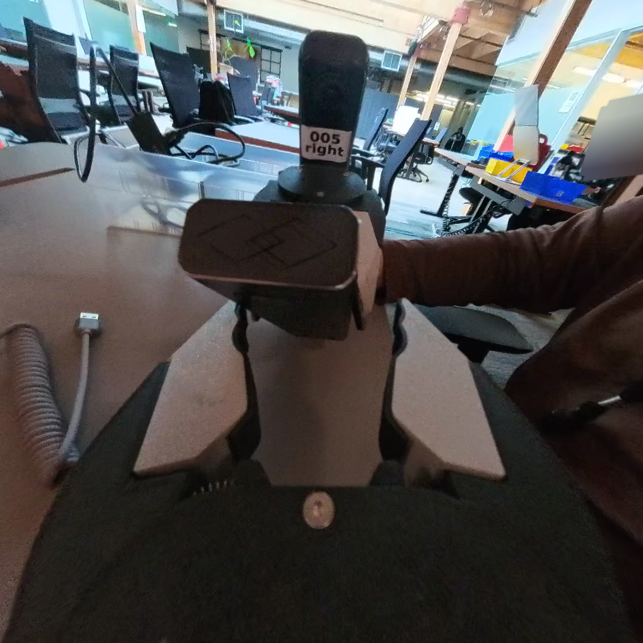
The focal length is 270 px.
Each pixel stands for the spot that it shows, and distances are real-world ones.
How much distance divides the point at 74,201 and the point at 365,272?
495 millimetres

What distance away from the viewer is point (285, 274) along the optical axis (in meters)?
0.076

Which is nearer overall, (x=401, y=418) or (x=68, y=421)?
(x=401, y=418)

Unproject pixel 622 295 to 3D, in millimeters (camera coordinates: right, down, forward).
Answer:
(293, -26, 262)

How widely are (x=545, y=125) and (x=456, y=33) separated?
246.9 centimetres

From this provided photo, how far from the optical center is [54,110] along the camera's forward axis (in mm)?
1925

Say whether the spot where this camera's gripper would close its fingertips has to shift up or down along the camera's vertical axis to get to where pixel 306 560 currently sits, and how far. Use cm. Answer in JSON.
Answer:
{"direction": "down", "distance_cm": 5.4}

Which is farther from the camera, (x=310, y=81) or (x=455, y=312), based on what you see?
(x=455, y=312)

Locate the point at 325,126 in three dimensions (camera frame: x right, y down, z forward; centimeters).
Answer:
(0.3, -14.7, 20.3)

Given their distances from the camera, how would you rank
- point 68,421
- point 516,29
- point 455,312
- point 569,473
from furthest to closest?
point 516,29
point 455,312
point 569,473
point 68,421

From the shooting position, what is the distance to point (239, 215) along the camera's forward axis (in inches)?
3.06

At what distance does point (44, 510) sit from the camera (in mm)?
136

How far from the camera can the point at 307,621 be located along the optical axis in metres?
0.038

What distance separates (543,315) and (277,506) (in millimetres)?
2706

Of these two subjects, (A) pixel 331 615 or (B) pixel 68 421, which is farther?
(B) pixel 68 421

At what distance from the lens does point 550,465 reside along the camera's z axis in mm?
61

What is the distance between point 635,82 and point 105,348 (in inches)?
256.44

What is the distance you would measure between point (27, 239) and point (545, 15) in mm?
7454

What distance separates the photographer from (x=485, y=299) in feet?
1.204

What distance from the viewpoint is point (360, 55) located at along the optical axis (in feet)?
0.534

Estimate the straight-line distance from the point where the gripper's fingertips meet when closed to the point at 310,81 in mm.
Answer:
143

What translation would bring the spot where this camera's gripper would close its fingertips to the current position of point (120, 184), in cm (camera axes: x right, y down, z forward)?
(-24.7, -15.3, 18.0)

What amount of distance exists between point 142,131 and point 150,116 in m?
0.021

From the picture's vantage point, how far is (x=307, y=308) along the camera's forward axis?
10.1 cm

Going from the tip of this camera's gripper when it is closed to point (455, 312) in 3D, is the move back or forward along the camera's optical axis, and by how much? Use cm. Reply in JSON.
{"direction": "forward", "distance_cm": 33.2}

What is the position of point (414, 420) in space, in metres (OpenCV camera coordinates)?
(0.024, 0.026, 0.071)

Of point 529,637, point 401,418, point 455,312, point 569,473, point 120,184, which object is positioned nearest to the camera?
point 529,637
